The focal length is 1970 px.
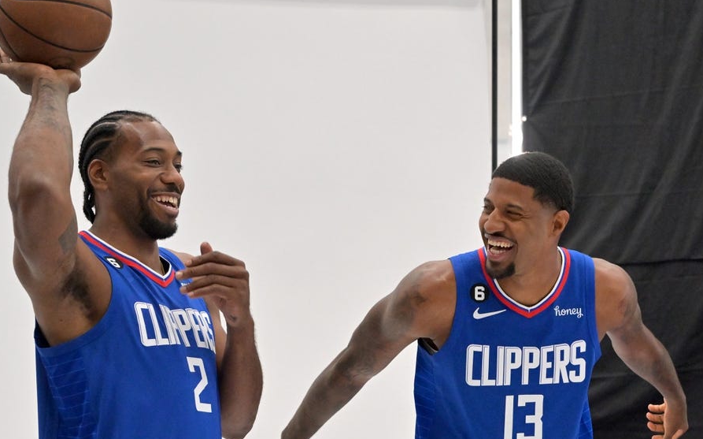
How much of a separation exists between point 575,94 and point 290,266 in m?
2.03

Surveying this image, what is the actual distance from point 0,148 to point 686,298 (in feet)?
11.6

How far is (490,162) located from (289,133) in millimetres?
1366

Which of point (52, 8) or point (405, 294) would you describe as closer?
point (52, 8)

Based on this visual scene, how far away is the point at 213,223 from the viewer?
9.73 metres

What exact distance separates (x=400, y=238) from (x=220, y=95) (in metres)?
1.35

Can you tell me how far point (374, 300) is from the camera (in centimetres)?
1034

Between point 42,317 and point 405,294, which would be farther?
point 405,294

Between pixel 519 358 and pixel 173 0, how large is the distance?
3.88 metres

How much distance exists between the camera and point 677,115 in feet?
33.3

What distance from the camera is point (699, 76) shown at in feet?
32.9

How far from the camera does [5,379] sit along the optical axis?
8854 mm

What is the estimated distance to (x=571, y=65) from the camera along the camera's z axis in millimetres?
11006

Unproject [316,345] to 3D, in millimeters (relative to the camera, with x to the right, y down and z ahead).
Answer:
(-177, 645, 10087)

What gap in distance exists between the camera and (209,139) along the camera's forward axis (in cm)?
976

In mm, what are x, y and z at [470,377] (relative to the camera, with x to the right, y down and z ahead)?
(389, 515, 6446)

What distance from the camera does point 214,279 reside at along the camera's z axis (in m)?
4.88

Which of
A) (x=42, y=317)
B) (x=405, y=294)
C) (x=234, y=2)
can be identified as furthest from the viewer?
(x=234, y=2)

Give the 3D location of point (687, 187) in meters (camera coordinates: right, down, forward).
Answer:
(1.71, -0.16, 10.05)

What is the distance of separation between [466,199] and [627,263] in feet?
3.21

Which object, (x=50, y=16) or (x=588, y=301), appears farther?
(x=588, y=301)

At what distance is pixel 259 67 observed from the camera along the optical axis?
32.9 ft

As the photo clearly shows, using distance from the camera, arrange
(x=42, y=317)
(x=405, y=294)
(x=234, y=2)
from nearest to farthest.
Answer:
(x=42, y=317) < (x=405, y=294) < (x=234, y=2)
